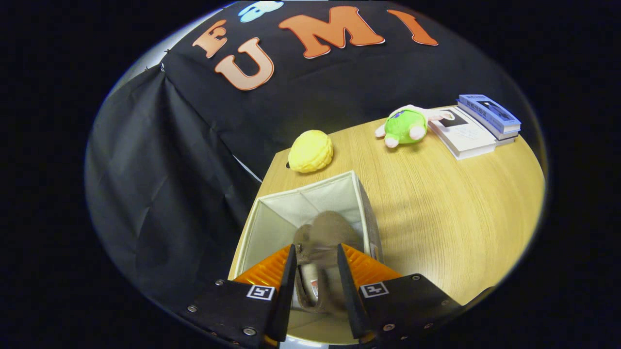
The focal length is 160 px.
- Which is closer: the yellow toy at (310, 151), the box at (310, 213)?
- The box
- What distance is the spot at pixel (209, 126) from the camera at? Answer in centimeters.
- 77.1 centimeters
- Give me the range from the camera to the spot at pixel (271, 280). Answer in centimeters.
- 8.2 centimeters
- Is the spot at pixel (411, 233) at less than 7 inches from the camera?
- No
